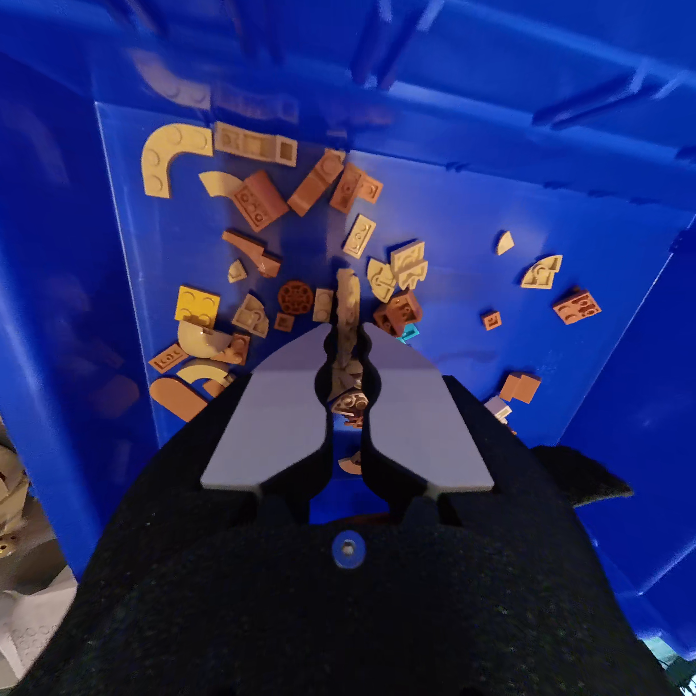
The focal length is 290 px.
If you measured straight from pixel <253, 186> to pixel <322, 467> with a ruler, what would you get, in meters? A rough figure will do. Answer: about 0.10 m
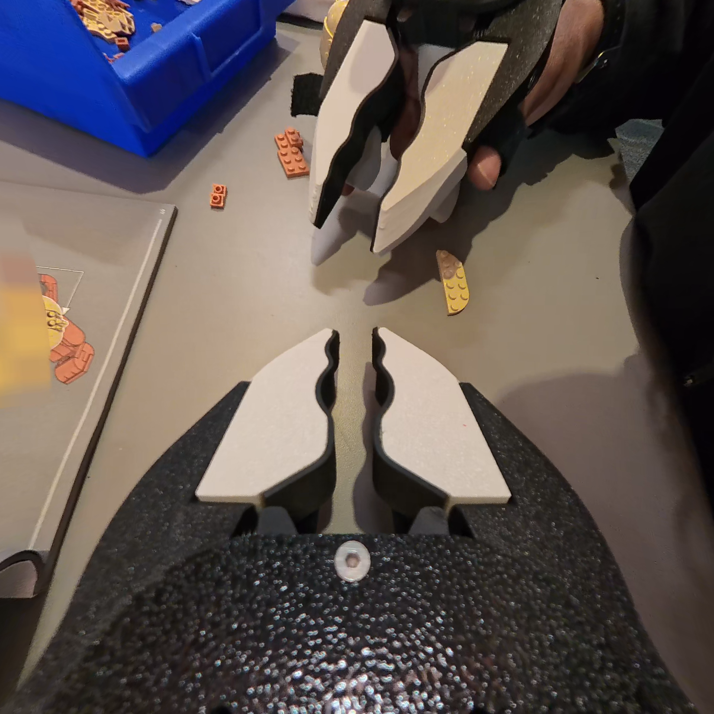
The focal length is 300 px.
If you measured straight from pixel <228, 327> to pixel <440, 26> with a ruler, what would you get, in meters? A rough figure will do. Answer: about 0.17 m
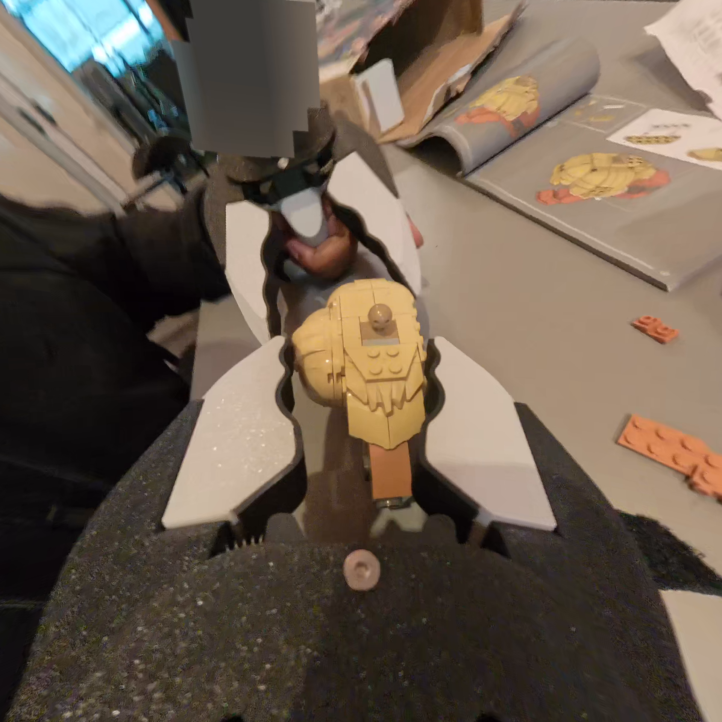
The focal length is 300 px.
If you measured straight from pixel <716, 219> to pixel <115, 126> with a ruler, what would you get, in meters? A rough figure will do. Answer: about 4.66 m
